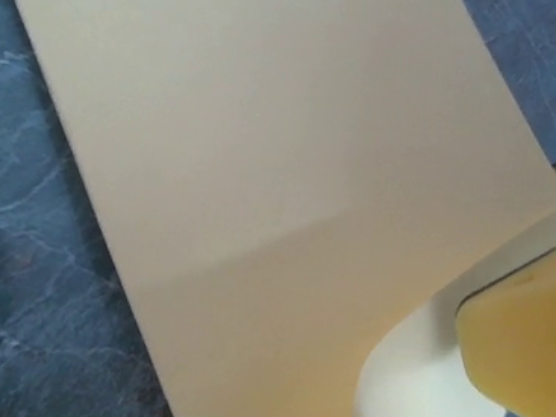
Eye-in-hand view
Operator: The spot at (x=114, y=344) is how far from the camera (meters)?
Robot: about 0.114 m
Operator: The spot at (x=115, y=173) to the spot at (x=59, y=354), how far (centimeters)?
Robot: about 3.4 cm
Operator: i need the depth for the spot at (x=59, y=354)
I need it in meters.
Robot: about 0.110 m
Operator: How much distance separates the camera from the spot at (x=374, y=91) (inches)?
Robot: about 5.9 in
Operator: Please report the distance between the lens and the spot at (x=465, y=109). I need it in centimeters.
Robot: about 16.1 cm
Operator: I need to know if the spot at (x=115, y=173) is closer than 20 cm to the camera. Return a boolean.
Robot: true
